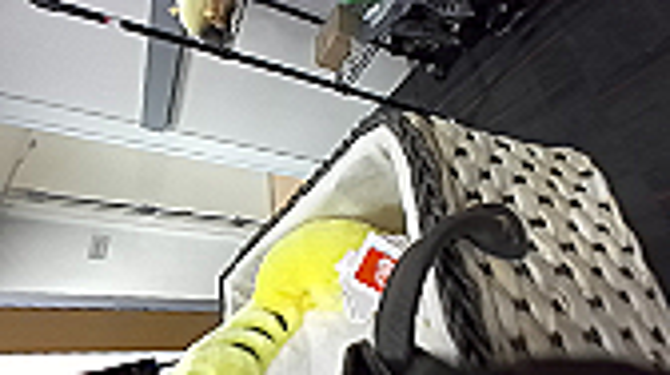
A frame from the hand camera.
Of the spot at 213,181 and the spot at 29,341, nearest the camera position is the spot at 29,341.
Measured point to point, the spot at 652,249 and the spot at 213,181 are 2.97 metres apart.
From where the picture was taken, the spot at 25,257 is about 2.58 metres away.
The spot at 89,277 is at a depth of 2.72 metres.
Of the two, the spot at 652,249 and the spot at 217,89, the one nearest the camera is the spot at 652,249.
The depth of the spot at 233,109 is 1.84 metres.
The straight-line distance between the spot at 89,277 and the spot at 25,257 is 0.45 metres.
